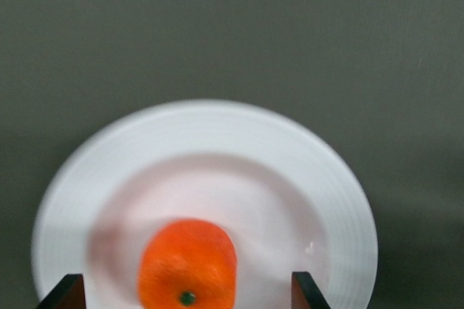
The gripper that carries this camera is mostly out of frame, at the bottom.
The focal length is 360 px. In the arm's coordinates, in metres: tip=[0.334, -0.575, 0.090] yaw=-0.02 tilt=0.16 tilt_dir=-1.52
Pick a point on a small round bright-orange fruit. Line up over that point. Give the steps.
Small round bright-orange fruit: at (187, 275)
Where the gripper would land: (193, 246)
Gap right in the picture ≈ -0.004 m
Gap up in the picture ≈ -0.011 m
Picture right, in the arm's axes = (cos(yaw), sin(yaw)) = (cos(-0.02), sin(-0.02)) = (1.000, -0.020)
Picture up, in the arm's axes = (-sin(yaw), cos(yaw)) = (0.020, 1.000)
Move = gap right · picture right + gap up · picture up = -0.004 · (1.000, -0.020) + (-0.011) · (0.020, 1.000) = (-0.004, -0.011) m
Goal = tip + move = (0.334, -0.575) + (-0.004, -0.011) = (0.330, -0.586) m
Length of the move = √((-0.004)² + (-0.011)²) = 0.012 m
Lined up before the move (within 0.02 m)? 0.012 < 0.02, so yes
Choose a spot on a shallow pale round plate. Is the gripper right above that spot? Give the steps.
Shallow pale round plate: at (332, 204)
Where the gripper would land: (193, 246)
Gap right in the picture ≈ 0.092 m
Gap up in the picture ≈ 0.014 m
Picture right, in the arm's axes = (cos(yaw), sin(yaw)) = (cos(-0.02), sin(-0.02)) = (1.000, -0.020)
Picture up, in the arm's axes = (-sin(yaw), cos(yaw)) = (0.020, 1.000)
Move = gap right · picture right + gap up · picture up = 0.092 · (1.000, -0.020) + 0.014 · (0.020, 1.000) = (0.092, 0.012) m
Goal = tip + move = (0.334, -0.575) + (0.092, 0.012) = (0.426, -0.563) m
Length of the move = √(0.092² + 0.012²) = 0.093 m
Lined up (within 0.02 m)? 0.093 ≥ 0.02, so no
